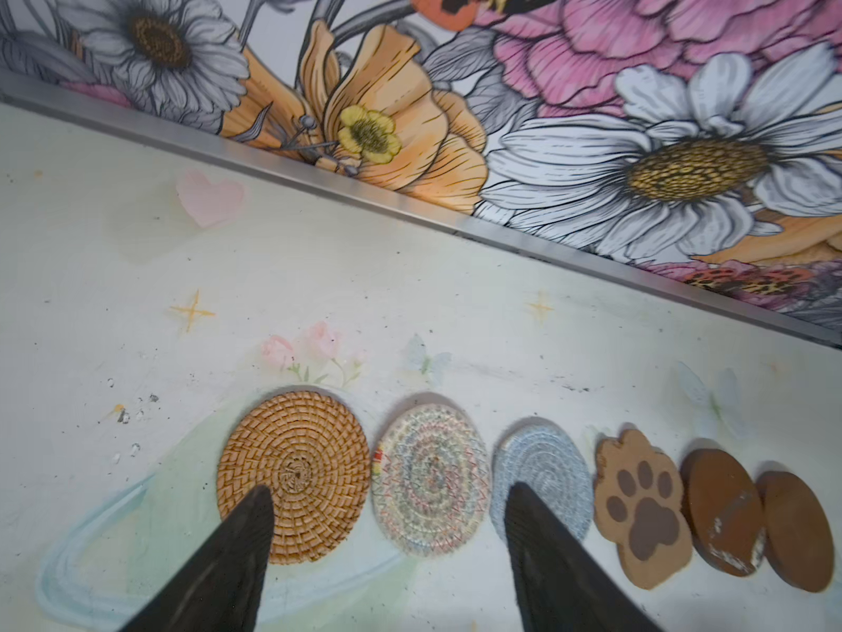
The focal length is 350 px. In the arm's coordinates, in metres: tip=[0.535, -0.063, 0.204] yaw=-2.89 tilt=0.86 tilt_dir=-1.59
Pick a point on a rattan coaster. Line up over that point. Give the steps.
Rattan coaster: at (297, 448)
Going straight down, the gripper lands at: (312, 470)
Error right in the picture ≈ -0.012 m
Error up in the picture ≈ 0.013 m
Picture right, in the arm's axes = (cos(yaw), sin(yaw)) = (cos(-2.89), sin(-2.89)) = (-0.969, -0.249)
Picture up, in the arm's axes = (-sin(yaw), cos(yaw)) = (0.249, -0.969)
Move = error right * picture right + error up * picture up = -0.012 * (-0.969, -0.249) + 0.013 * (0.249, -0.969) = (0.015, -0.010) m
Target = tip + move = (0.535, -0.063) + (0.015, -0.010) = (0.550, -0.073) m
Length of the move = sqrt(0.015^2 + (-0.010)^2) = 0.018 m
Lined up before the move (within 0.02 m)? 0.018 < 0.02, so yes
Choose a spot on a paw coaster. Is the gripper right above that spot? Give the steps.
Paw coaster: at (638, 488)
Going straight down, the gripper lands at: (312, 470)
Error right in the picture ≈ 0.311 m
Error up in the picture ≈ -0.023 m
Picture right, in the arm's axes = (cos(yaw), sin(yaw)) = (cos(-2.89), sin(-2.89)) = (-0.969, -0.249)
Picture up, in the arm's axes = (-sin(yaw), cos(yaw)) = (0.249, -0.969)
Move = error right * picture right + error up * picture up = 0.311 * (-0.969, -0.249) + (-0.023) * (0.249, -0.969) = (-0.307, -0.055) m
Target = tip + move = (0.535, -0.063) + (-0.307, -0.055) = (0.228, -0.118) m
Length of the move = sqrt((-0.307)^2 + (-0.055)^2) = 0.312 m
Lined up (within 0.02 m)? 0.312 >= 0.02, so no
